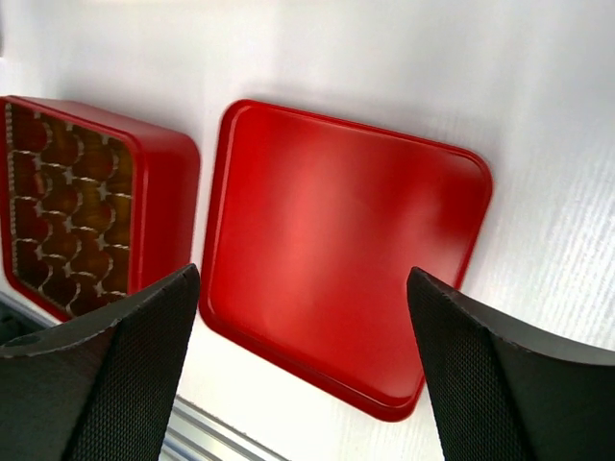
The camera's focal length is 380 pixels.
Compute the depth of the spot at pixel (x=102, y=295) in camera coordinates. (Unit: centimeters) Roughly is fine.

31 cm

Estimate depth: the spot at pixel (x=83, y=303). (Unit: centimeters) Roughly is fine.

33 cm

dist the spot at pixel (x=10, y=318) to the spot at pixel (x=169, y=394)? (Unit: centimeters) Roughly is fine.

50 cm

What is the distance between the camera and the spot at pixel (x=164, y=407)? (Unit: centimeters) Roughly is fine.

11 cm

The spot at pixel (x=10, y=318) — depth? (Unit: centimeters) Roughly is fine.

48 cm

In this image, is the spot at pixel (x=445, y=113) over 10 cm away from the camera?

Yes

